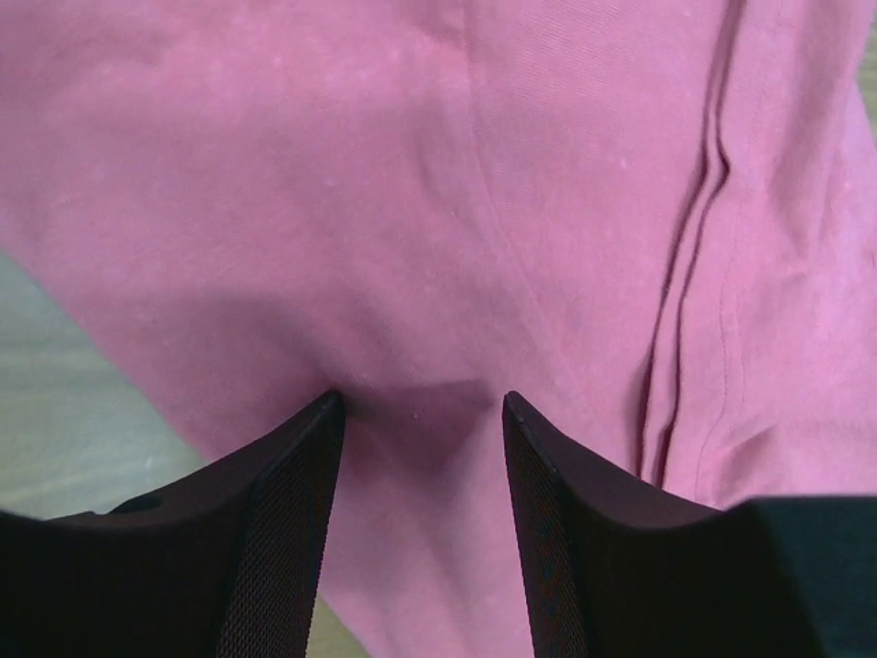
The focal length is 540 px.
Projected onto the approach axis, the distance from the fingertips to the pink cloth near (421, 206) comes to 1.4 in.
